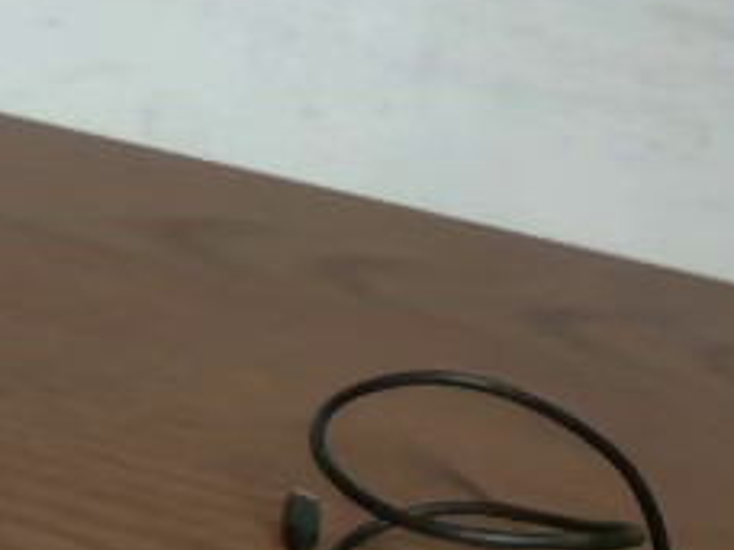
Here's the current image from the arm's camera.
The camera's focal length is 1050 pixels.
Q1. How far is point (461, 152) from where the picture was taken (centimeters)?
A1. 62.5 cm.

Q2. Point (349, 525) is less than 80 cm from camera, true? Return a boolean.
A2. True

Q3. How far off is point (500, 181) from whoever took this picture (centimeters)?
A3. 63.4 cm.

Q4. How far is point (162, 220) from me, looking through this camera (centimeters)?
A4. 53.9 cm.

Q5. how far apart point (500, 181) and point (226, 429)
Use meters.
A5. 0.289 m.

